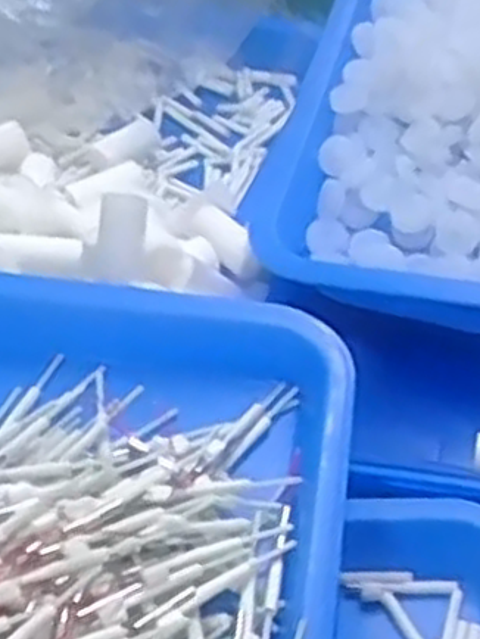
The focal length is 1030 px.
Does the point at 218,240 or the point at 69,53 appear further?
the point at 69,53

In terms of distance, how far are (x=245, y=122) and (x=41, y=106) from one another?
12.2 centimetres

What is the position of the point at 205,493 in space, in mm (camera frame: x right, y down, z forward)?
(-12, 63, 375)

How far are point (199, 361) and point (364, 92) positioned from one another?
19.6cm

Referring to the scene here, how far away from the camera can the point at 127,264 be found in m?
0.469

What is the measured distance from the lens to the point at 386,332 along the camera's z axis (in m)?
0.485

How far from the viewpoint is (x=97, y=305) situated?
42.9 centimetres

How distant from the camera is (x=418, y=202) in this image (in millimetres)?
507

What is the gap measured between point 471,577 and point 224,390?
12.8 cm

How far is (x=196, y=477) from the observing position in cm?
38.5

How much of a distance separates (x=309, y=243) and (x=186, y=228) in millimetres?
63

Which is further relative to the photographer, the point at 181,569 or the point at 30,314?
the point at 30,314

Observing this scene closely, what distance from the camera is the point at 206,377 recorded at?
1.434 ft

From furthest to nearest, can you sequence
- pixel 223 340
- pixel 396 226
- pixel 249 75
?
pixel 249 75, pixel 396 226, pixel 223 340

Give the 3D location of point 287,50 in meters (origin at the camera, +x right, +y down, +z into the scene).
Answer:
(0.032, -0.174, 0.679)

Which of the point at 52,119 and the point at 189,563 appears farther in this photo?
the point at 52,119

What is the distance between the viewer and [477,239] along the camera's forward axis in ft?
1.627

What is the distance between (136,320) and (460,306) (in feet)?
0.474

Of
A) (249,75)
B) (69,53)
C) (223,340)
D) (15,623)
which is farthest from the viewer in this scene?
(249,75)

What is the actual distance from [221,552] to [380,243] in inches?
7.95

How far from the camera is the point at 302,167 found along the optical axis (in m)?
0.530

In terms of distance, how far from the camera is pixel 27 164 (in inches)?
23.62

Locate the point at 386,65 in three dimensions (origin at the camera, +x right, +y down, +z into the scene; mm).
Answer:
(77, -133, 543)
